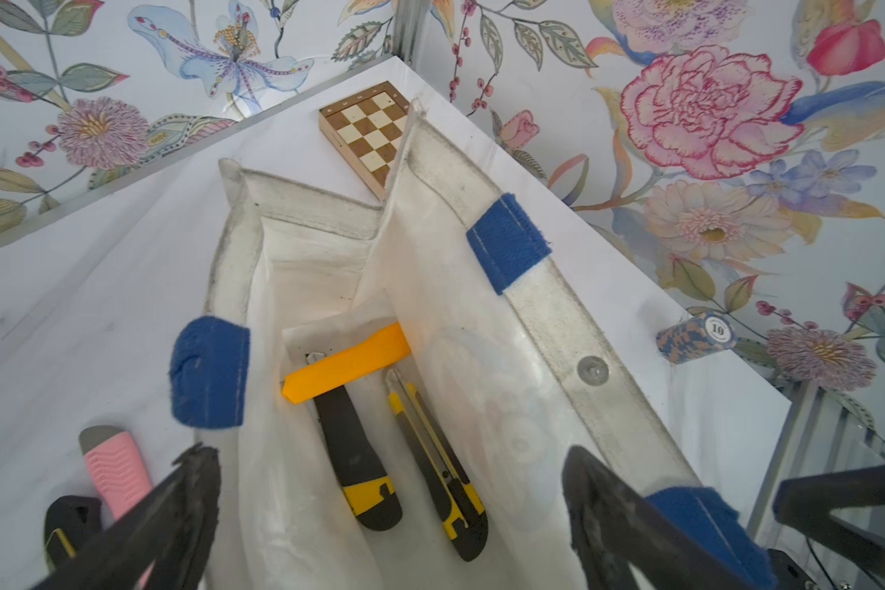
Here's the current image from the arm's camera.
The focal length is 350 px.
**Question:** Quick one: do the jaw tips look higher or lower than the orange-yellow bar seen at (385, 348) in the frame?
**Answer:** lower

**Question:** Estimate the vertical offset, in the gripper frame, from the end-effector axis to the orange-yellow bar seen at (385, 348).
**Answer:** 0.134 m down

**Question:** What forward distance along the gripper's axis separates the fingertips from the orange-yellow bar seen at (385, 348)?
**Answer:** 0.215 m

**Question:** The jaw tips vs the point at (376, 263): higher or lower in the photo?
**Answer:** lower

